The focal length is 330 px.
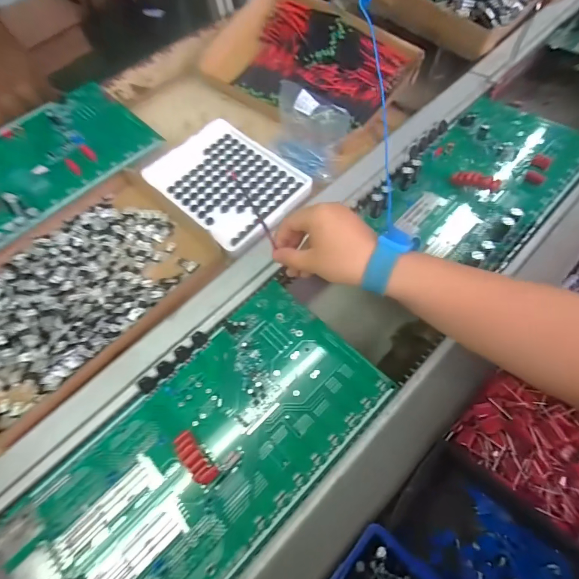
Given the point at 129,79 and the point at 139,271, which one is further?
the point at 129,79

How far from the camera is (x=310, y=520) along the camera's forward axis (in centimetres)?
27.9

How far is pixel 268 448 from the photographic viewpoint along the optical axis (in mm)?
316

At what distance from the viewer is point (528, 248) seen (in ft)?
1.22

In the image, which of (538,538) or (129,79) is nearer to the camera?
(538,538)

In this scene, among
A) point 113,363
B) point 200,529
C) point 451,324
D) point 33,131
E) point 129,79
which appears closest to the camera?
point 451,324

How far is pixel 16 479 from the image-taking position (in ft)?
1.07

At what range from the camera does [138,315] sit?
39.2 centimetres

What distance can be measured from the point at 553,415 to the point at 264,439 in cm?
27.8

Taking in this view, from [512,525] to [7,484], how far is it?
469mm

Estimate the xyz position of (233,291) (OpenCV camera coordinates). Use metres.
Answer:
(-0.067, 0.002, 0.399)

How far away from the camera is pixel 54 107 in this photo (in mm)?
509

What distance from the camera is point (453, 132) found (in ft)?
1.61

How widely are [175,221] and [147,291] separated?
113mm

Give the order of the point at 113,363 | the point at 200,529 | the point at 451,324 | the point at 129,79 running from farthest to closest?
the point at 129,79 > the point at 113,363 > the point at 200,529 > the point at 451,324

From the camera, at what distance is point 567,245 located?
0.36 meters

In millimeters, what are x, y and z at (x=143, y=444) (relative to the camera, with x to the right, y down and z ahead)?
(-145, 155, 332)

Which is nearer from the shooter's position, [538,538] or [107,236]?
[538,538]

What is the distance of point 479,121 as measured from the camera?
19.37 inches

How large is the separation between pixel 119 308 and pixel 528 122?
61.5 centimetres

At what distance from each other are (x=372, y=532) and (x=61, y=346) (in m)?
0.36

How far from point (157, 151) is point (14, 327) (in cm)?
29.9

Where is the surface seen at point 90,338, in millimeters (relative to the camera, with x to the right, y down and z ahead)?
(-224, 55, 376)
